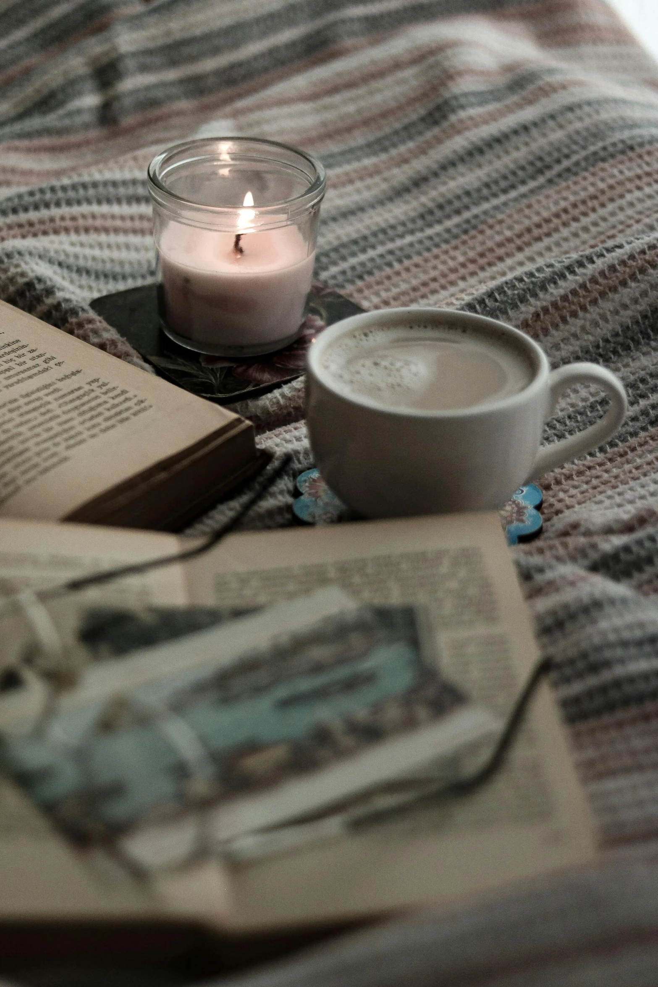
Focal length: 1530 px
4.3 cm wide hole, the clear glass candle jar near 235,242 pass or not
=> No.
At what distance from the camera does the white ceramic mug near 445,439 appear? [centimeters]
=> Approximately 52.5 cm.
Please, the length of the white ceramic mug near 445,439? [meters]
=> Approximately 0.111 m.
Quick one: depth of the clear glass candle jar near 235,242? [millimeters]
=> Approximately 676 mm.
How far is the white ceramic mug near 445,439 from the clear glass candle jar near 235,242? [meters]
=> Approximately 0.195 m.
